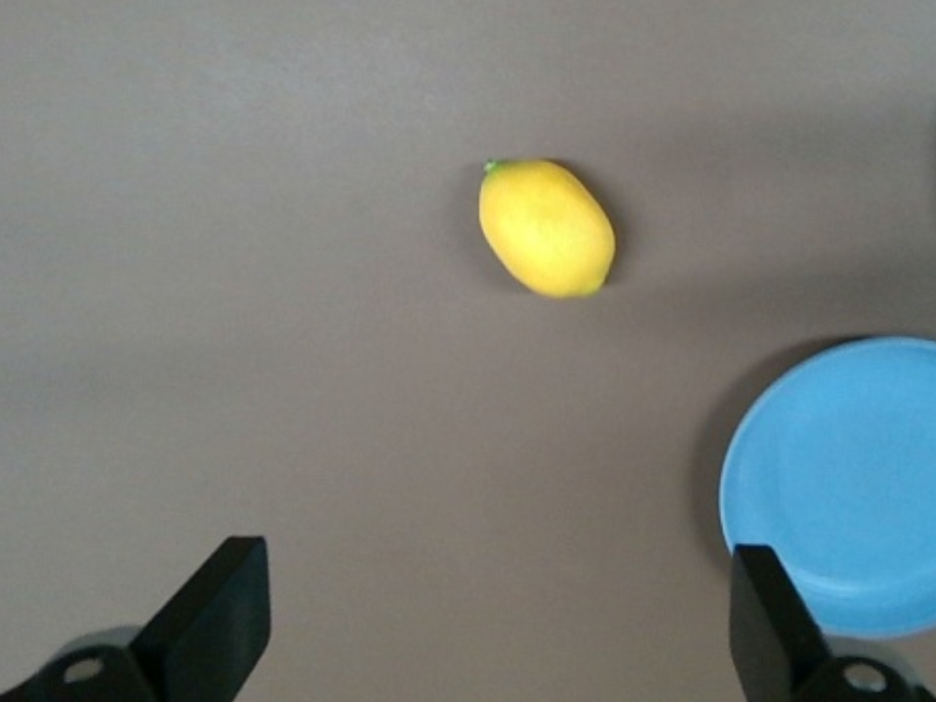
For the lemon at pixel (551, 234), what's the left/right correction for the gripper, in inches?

0.4in right

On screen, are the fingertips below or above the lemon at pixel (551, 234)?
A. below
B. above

A. below

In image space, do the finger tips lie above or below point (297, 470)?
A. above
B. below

B. below

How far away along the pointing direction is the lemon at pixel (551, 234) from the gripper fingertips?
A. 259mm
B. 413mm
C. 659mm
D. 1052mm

A. 259mm

